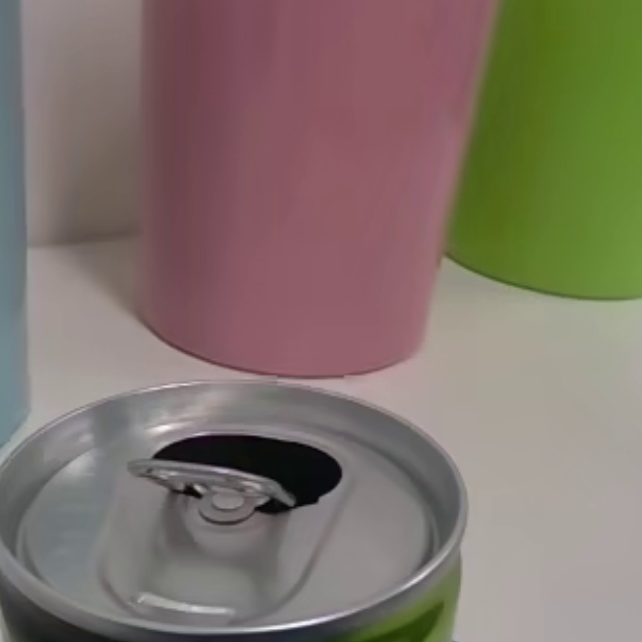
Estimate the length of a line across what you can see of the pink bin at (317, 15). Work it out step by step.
Physical span ~ 14.1 cm
Edges: (145, 62), (474, 95)
Apparent span = sqrt((474 - 145)**2 + (95 - 62)**2) = 331 px
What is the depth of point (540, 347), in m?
0.43
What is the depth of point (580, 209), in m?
0.46
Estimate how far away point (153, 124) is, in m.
0.36
